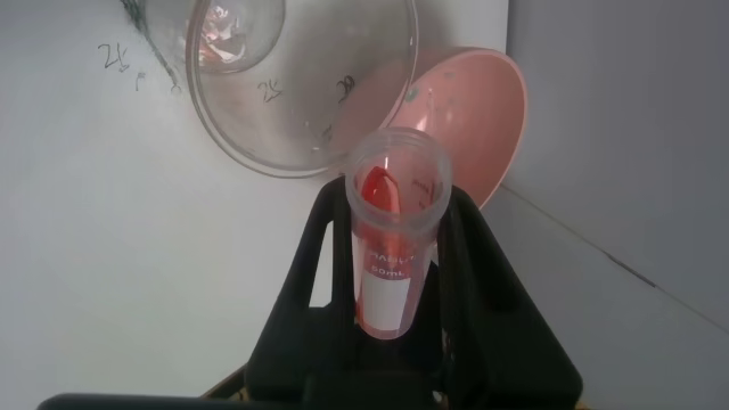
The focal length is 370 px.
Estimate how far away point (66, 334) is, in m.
0.24
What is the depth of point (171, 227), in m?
0.24
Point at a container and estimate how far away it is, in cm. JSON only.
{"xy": [299, 108], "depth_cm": 24.1}
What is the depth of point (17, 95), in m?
0.16
